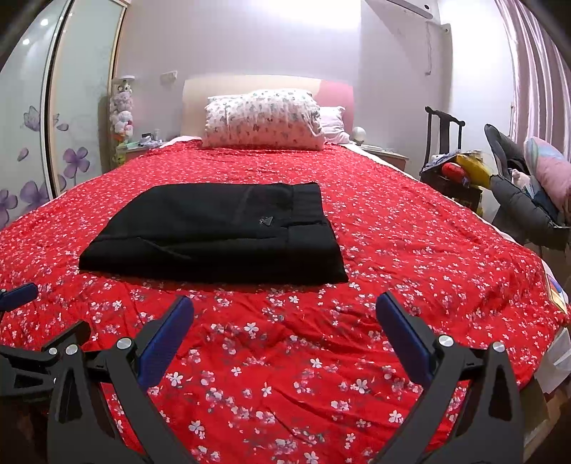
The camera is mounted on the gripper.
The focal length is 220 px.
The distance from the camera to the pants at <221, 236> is 22 cm.
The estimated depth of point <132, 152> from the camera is 142 cm.
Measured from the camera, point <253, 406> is 10 cm away.
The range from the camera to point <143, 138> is 143 cm.
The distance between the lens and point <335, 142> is 149 cm.
